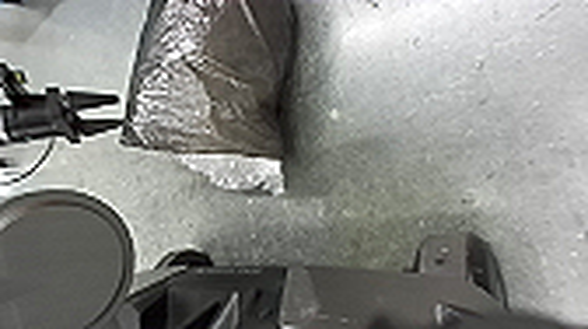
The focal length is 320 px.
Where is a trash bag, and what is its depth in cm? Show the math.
Position in the image: (215, 50)
Opposite edges: (131, 82), (278, 96)
Span in the image = √((278 - 131)² + (96 - 82)²) = 148 px
True span ≈ 21.3 cm
Depth = focal length × true span / span in the image = 320 × 21.3 / 148 = 46.1 cm
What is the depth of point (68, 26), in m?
1.103
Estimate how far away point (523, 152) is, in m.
0.385
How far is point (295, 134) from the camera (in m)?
0.577
